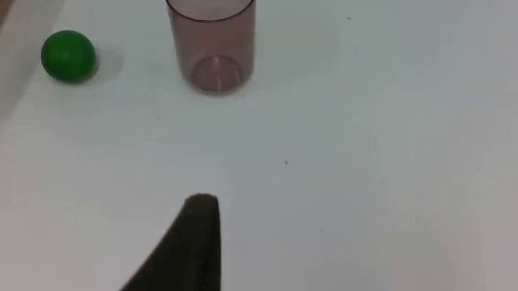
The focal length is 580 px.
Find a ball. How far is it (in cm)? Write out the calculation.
Position in the image: (69, 56)
Opposite edges: (69, 30), (69, 83)
Span in the image = 83 − 30 = 53 px
True span ≈ 4.5 cm
Depth = focal length × true span / span in the image = 580 × 4.5 / 53 = 49.2 cm
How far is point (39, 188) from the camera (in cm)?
44.1
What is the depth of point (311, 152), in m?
0.457
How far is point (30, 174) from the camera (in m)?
0.448
